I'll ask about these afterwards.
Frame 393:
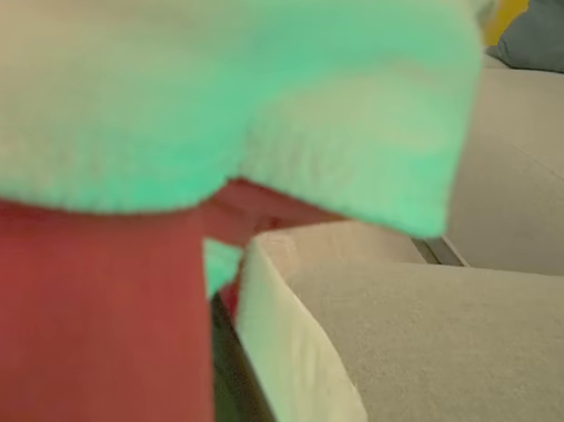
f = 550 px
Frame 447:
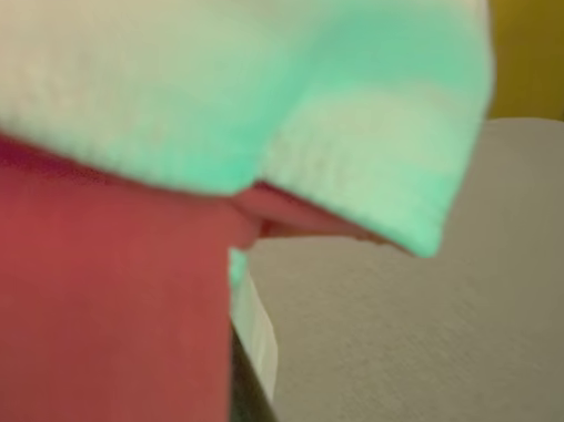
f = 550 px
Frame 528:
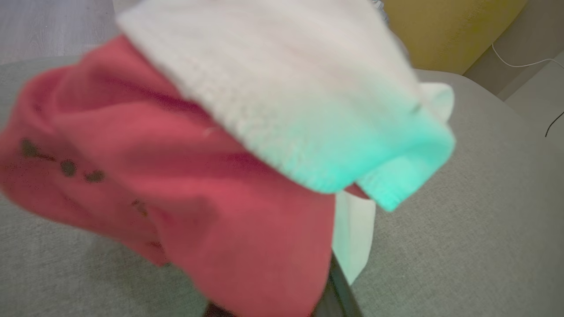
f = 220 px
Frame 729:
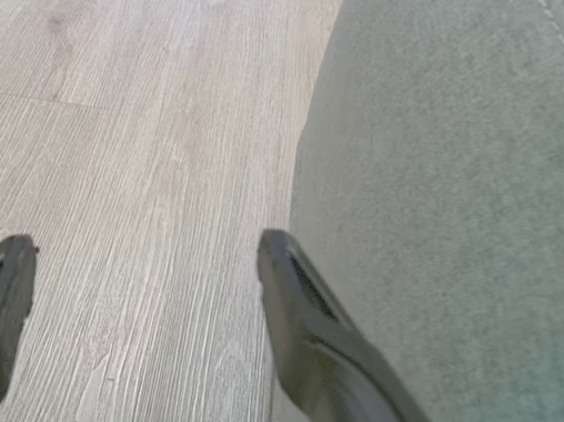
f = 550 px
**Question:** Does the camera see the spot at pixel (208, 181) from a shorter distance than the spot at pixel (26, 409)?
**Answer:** no

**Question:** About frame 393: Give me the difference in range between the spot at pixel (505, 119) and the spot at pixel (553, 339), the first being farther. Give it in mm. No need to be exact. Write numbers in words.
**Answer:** six hundred sixty-nine millimetres

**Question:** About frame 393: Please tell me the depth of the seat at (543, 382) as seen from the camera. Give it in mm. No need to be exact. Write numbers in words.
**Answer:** four hundred seven millimetres

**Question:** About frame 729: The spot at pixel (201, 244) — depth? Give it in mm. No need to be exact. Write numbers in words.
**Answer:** five hundred three millimetres

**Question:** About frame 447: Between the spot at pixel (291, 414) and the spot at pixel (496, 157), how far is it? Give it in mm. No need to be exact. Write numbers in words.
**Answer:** five hundred thirty-three millimetres

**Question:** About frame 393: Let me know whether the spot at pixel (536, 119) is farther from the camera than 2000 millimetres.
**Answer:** no

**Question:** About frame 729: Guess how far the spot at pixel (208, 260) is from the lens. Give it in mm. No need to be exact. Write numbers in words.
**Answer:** four hundred ninety-three millimetres

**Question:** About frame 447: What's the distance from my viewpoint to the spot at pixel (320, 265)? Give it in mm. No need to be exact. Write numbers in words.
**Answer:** four hundred fifty-three millimetres

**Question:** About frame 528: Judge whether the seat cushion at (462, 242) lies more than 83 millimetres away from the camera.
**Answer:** yes

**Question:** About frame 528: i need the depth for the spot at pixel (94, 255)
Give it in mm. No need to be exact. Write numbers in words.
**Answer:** one hundred twenty millimetres

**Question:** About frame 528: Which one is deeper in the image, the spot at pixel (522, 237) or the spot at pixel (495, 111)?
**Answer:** the spot at pixel (495, 111)

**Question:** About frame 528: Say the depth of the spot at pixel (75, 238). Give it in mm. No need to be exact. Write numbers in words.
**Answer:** one hundred twenty-three millimetres

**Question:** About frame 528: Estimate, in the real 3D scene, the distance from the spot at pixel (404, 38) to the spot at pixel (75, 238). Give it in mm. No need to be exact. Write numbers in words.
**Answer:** nine hundred forty-two millimetres

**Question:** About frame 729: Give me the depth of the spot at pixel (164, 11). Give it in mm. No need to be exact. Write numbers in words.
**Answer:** seven hundred thirty millimetres

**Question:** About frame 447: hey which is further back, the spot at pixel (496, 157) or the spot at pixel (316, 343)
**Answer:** the spot at pixel (496, 157)

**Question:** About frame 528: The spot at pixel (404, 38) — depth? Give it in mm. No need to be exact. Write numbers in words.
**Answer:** seven hundred forty millimetres

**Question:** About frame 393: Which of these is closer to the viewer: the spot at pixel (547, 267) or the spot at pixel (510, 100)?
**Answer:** the spot at pixel (547, 267)

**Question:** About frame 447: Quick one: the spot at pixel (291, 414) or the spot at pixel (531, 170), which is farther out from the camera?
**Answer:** the spot at pixel (531, 170)

